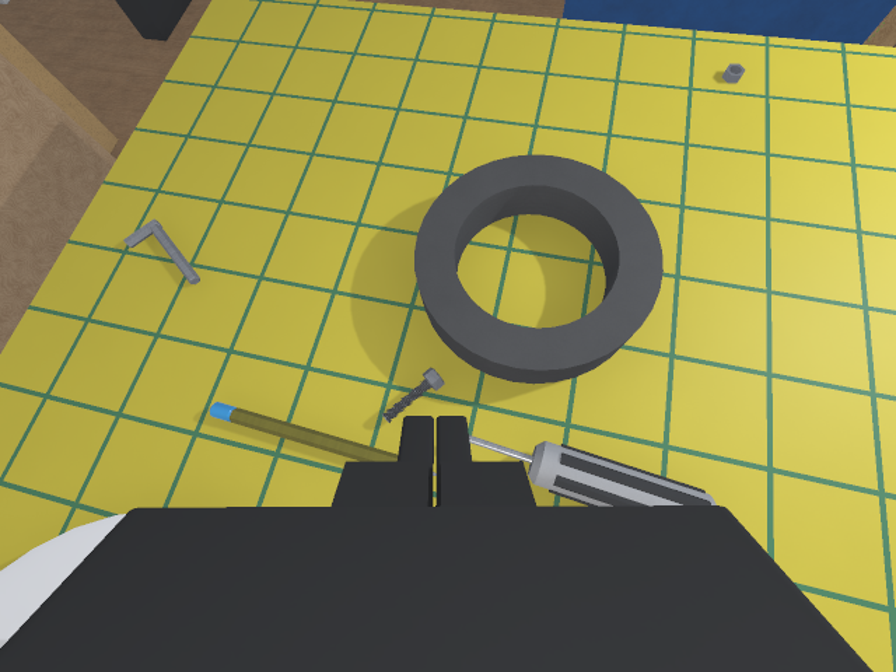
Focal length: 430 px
For the fingertips to be even with the bolt, the arm must advance 7 cm.
The sideways correction needed to align the end effector with the bolt is 1 cm left.
The horizontal offset in the image from the tool tip to the pencil is 6 cm left.
